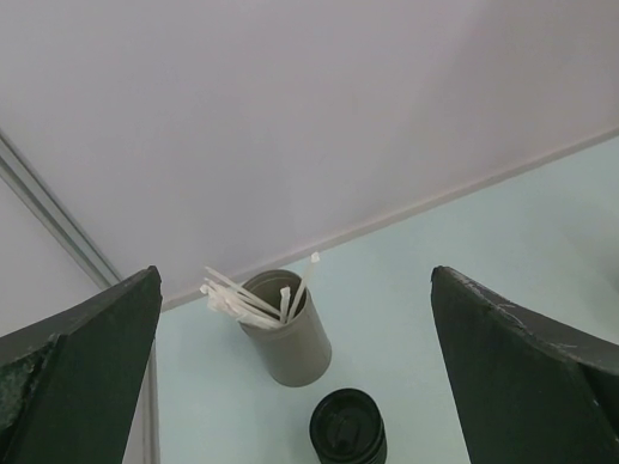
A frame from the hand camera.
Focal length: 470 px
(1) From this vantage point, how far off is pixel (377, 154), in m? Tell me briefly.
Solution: The estimated depth of pixel (377, 154) from the camera is 0.809 m.
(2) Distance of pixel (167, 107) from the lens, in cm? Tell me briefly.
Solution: Pixel (167, 107) is at a depth of 65.5 cm.
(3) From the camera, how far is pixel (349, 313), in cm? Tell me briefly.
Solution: The z-distance from the camera to pixel (349, 313) is 77.0 cm.
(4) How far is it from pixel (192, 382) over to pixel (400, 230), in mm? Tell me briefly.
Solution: Between pixel (192, 382) and pixel (400, 230), the distance is 449 mm.
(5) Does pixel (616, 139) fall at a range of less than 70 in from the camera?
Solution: yes
